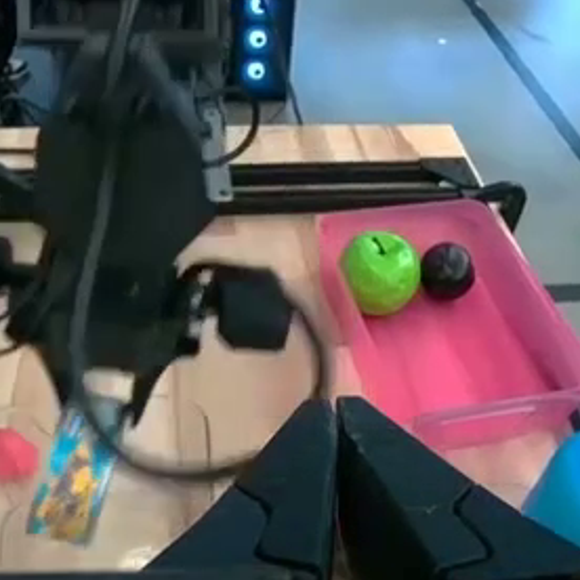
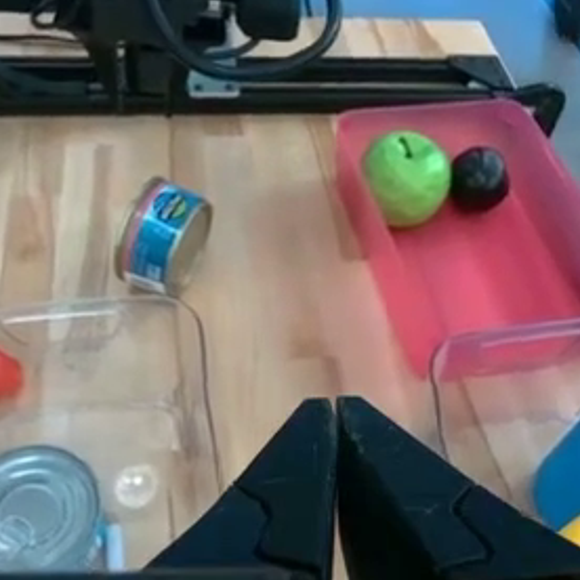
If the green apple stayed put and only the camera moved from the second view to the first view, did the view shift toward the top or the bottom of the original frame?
the top
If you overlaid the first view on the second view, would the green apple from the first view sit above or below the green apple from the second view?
below
